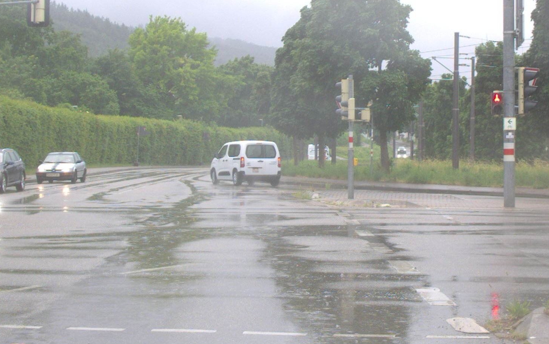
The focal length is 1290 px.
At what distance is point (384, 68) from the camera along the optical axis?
52.7 metres

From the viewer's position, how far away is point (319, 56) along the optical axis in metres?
52.7

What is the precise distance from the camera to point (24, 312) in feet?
37.3

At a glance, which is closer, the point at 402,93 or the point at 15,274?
the point at 15,274

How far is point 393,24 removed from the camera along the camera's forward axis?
52.5 m

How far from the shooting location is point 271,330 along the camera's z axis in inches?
410

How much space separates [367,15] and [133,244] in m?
35.1

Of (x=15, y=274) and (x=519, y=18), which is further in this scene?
(x=519, y=18)

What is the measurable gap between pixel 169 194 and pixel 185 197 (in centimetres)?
271

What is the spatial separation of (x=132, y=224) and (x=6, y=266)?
25.5ft

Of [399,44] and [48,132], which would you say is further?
[48,132]

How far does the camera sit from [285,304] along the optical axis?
11971mm

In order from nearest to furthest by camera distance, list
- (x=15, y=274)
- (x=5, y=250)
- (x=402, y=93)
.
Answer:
1. (x=15, y=274)
2. (x=5, y=250)
3. (x=402, y=93)

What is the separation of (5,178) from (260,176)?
38.5 feet

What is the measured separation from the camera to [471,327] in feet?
34.7

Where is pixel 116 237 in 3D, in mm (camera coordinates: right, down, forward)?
(-2498, 1022, 20347)

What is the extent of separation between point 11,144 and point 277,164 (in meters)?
21.1

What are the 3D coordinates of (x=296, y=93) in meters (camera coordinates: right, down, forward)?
(1.09, -3.88, 64.12)

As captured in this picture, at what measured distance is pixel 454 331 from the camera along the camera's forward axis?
1042 centimetres

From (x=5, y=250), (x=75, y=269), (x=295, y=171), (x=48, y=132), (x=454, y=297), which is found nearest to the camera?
(x=454, y=297)

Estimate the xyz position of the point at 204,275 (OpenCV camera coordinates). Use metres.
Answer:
(-0.78, 1.14, 14.33)

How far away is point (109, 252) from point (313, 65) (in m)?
36.5

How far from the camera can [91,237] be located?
20.3 meters
